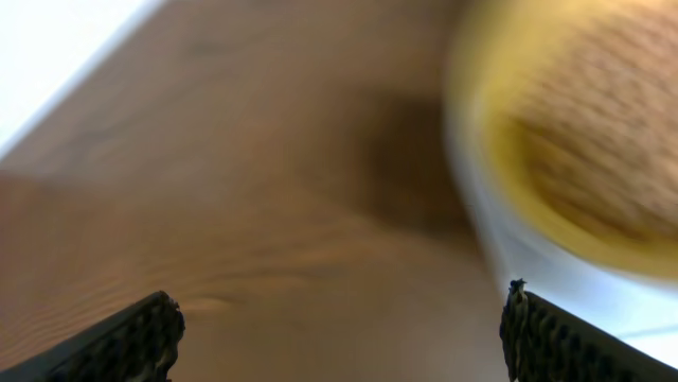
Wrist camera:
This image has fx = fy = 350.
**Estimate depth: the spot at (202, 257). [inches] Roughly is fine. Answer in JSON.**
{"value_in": 12}

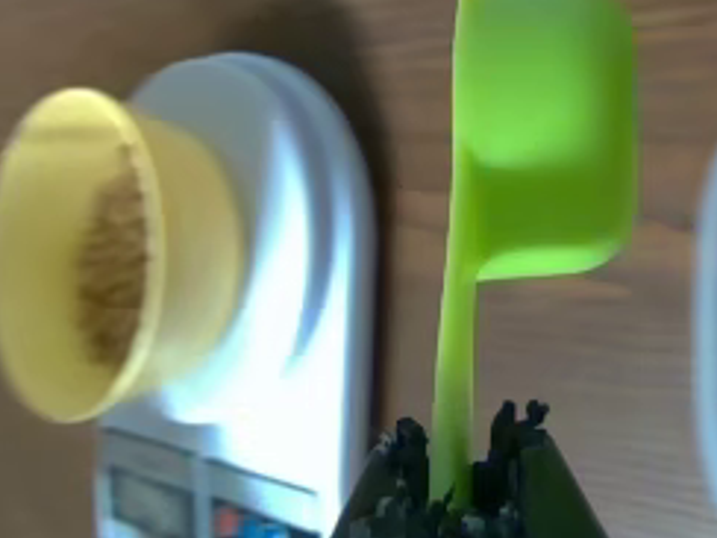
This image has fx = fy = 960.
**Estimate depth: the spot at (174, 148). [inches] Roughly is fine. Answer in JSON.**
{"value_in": 13}

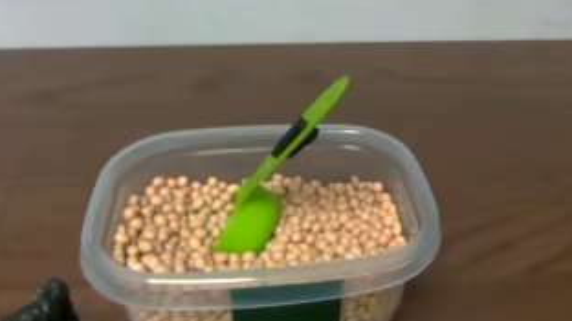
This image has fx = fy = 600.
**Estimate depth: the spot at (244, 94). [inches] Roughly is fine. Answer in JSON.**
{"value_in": 21}

